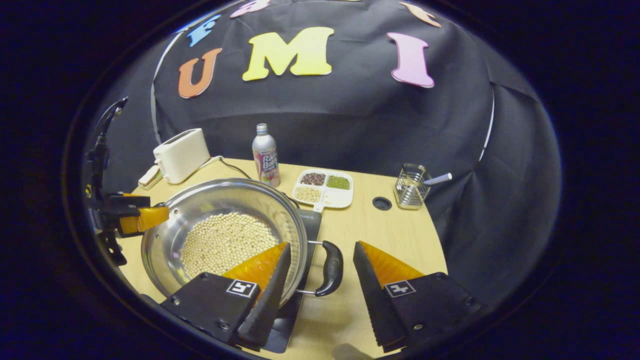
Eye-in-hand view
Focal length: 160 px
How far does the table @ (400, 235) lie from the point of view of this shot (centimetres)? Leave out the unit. 31.5
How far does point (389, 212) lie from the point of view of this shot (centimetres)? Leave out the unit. 37.6
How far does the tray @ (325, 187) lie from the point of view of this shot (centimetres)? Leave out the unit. 44.4
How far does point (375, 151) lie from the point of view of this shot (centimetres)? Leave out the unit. 56.1
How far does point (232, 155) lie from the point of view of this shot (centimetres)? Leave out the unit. 66.7
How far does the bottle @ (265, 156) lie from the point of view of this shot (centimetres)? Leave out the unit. 39.1
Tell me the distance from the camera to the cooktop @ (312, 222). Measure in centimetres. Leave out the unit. 30.0
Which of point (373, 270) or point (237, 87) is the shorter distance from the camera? point (373, 270)
